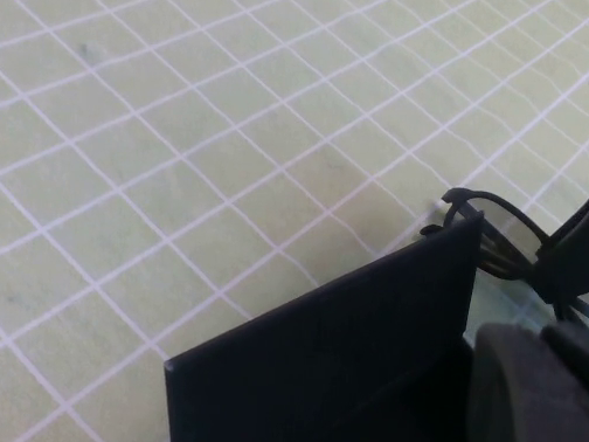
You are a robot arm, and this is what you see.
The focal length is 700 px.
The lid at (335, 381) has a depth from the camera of 0.298 m.
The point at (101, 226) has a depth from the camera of 0.353 m.
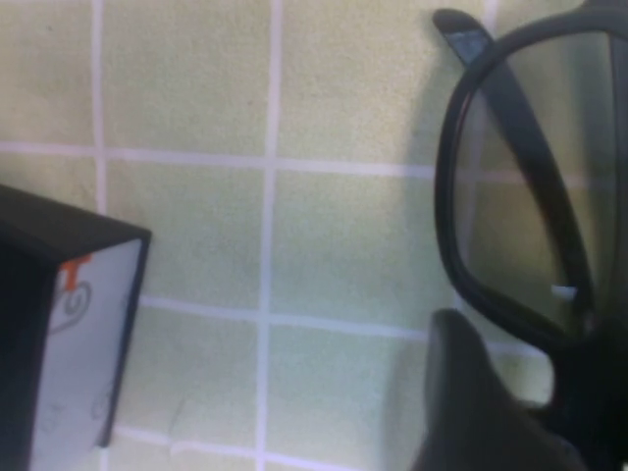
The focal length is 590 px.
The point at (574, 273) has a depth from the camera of 0.134 m.
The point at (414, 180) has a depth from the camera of 0.140 m.
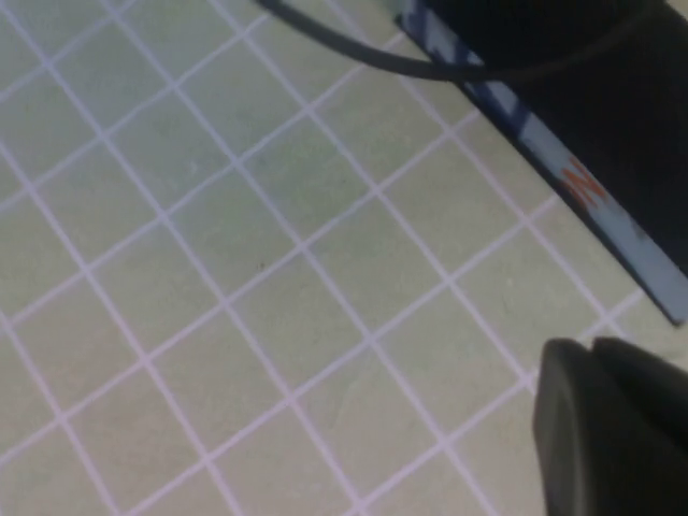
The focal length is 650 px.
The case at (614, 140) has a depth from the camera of 0.237 m.
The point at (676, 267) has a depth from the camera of 0.236 m.
